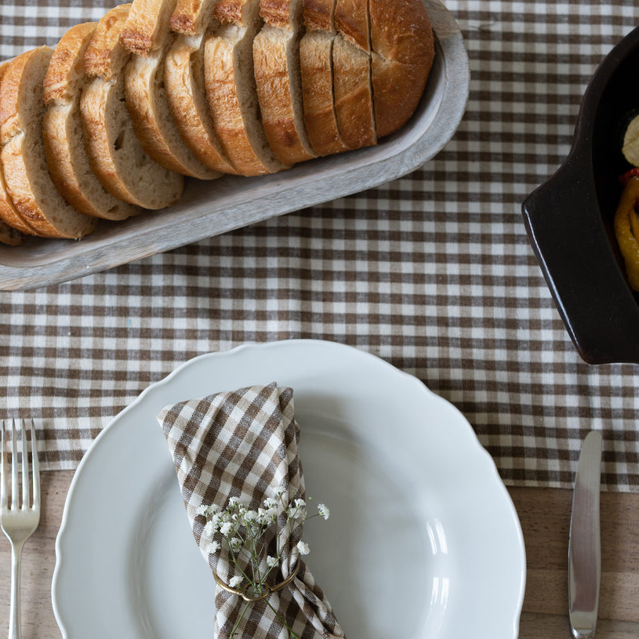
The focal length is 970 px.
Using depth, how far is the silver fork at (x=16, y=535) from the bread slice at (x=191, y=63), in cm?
29.6cm.
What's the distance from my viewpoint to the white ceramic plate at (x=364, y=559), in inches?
23.1in.
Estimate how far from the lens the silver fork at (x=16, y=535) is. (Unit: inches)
23.4in.
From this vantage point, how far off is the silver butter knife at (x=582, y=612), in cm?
58.2cm.
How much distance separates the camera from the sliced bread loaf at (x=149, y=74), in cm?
52.7cm.
